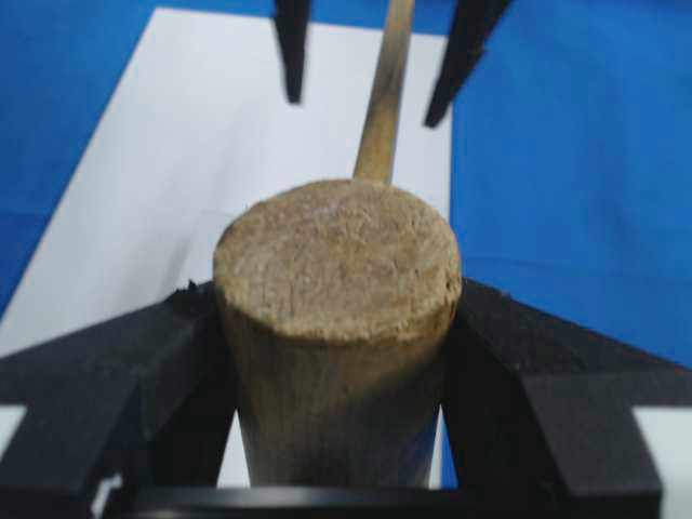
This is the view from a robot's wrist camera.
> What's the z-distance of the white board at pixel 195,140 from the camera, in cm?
43.7 cm
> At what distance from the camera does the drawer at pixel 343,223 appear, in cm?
This photo doesn't show any drawer.
